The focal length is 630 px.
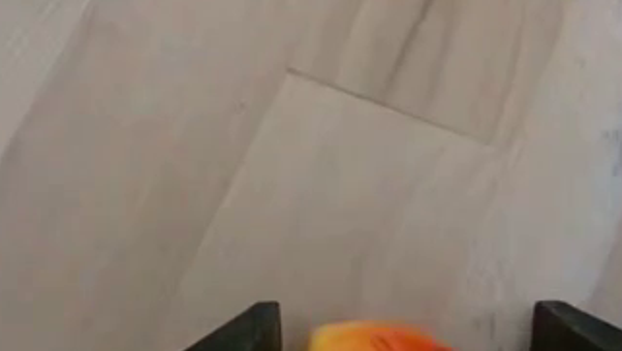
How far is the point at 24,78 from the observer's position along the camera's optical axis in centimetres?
13.5

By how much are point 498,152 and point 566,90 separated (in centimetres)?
1.8

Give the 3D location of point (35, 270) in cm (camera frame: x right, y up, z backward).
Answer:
(-5.3, -1.9, -12.3)

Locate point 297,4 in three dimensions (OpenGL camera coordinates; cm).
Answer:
(-0.3, 3.4, -13.0)

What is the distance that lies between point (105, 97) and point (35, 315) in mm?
45

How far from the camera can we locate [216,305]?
11.6 cm

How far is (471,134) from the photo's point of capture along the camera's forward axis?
0.12m

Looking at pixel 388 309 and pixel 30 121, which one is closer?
pixel 388 309

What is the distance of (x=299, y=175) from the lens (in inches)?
4.73

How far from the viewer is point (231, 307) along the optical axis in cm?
11.5

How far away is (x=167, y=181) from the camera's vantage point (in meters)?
0.12

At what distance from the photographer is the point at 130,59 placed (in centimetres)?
13.3

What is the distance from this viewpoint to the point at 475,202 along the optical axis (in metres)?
0.11

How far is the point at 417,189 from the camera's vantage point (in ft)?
0.38

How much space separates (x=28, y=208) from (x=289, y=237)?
0.175ft

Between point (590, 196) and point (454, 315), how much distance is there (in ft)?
0.11

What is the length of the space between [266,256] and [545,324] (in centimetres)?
5.1

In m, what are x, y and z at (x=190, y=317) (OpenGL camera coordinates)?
(-0.022, -0.026, -0.116)

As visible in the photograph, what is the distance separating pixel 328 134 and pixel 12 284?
6.8 centimetres
